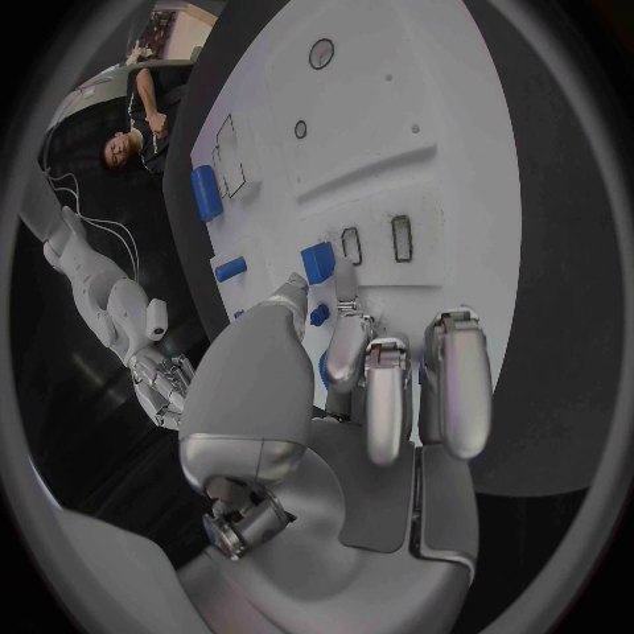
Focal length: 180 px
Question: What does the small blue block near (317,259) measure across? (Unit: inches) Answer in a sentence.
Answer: The estimated width of the small blue block near (317,259) is 1.0 in.

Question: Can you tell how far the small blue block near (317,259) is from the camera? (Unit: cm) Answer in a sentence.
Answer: In camera coordinates, the small blue block near (317,259) has a depth of 11.9 cm.

